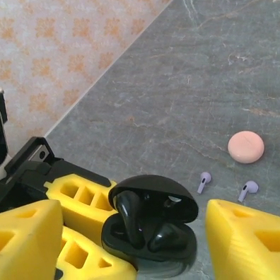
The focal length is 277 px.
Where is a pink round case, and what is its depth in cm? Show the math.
Pixel: (246, 147)
Edges: (227, 147), (263, 147)
Size in the image = 263 - 227 = 36 px
Real size: about 4.9 cm
Distance from the camera = focal length * real size / size in the image = 277 * 4.9 / 36 = 37.7 cm
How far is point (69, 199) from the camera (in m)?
0.160
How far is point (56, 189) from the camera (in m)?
0.164
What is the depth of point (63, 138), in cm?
63.3
